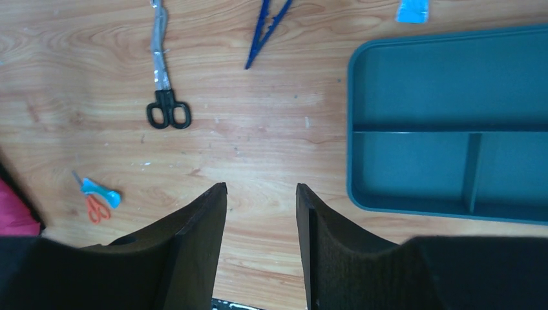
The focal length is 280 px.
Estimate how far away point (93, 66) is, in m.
0.355
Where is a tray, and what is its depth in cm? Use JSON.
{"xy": [448, 90], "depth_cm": 24.3}
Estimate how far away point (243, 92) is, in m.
0.303
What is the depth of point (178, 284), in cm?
7.3
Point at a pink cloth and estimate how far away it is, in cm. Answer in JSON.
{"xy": [17, 223], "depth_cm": 45.0}
